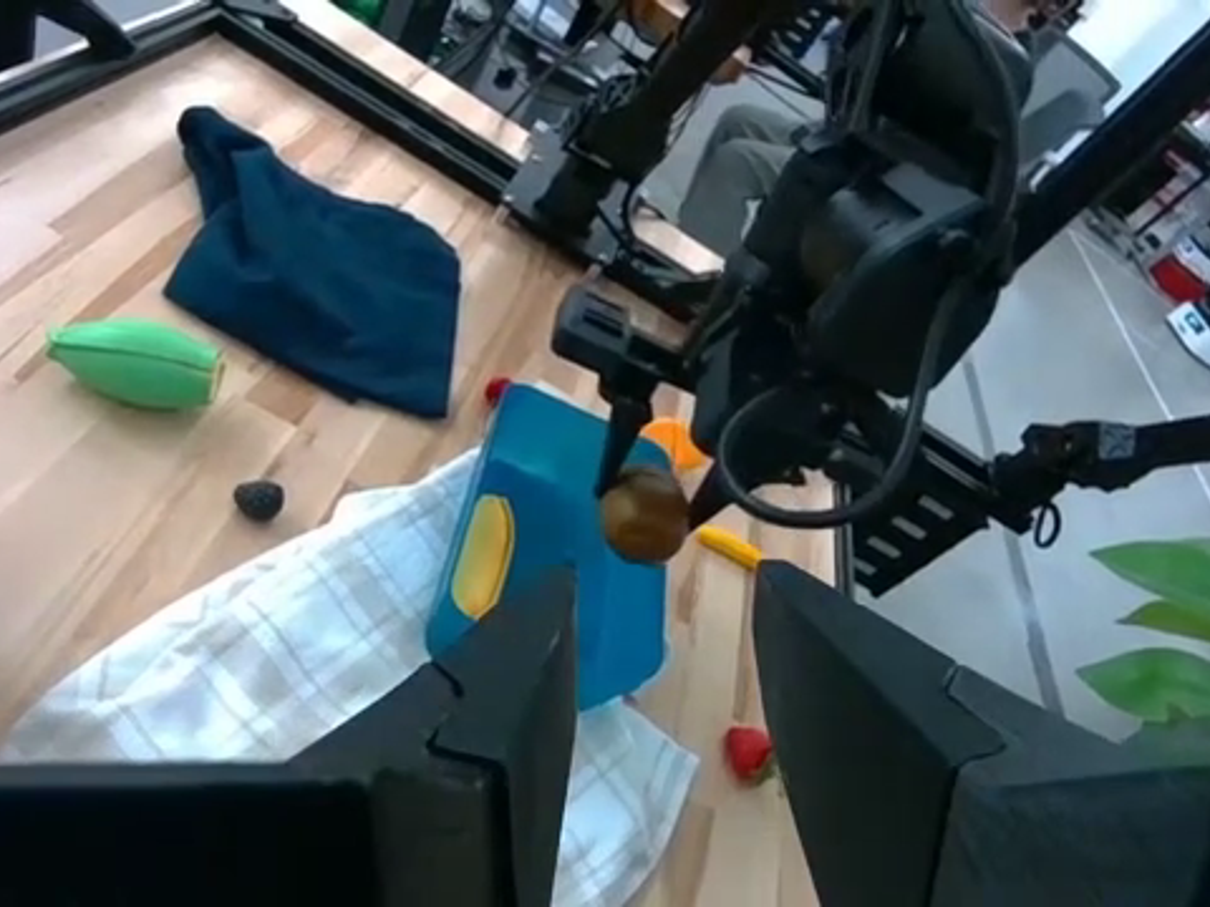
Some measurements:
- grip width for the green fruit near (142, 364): 1.9 in
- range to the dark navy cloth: 23.8 in
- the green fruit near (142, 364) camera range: 18.3 in
